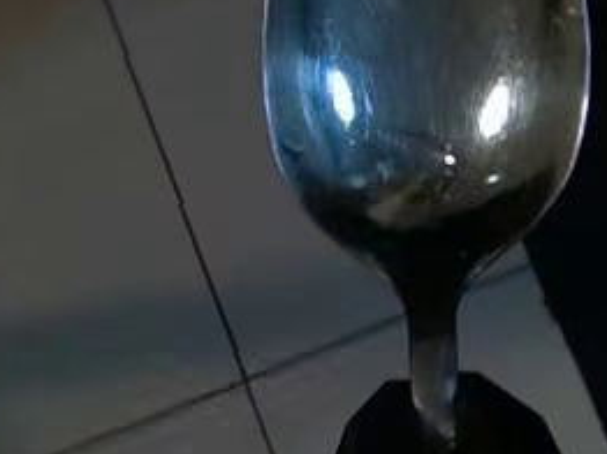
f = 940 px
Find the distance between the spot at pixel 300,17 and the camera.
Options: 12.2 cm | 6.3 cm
12.2 cm
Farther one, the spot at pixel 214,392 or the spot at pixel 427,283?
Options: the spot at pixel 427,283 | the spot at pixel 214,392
the spot at pixel 214,392
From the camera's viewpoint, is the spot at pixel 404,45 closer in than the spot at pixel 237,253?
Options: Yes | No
Yes
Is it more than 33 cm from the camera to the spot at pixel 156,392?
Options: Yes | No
Yes
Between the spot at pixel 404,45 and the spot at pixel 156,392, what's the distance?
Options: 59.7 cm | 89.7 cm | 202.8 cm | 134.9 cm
59.7 cm
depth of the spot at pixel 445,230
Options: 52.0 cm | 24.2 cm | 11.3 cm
11.3 cm
